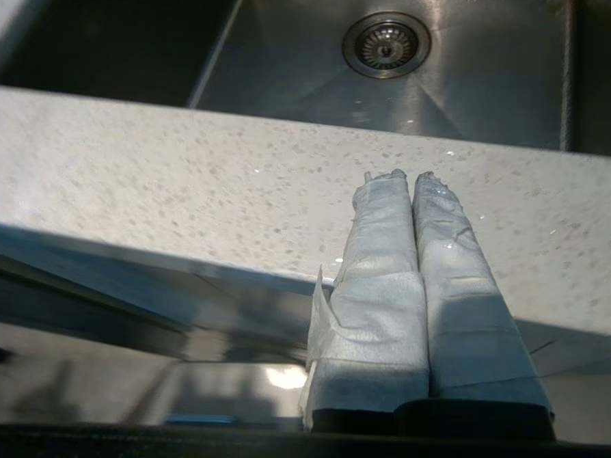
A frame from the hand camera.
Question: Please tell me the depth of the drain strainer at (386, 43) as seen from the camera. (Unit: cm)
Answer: 62

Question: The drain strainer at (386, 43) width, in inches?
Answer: 5

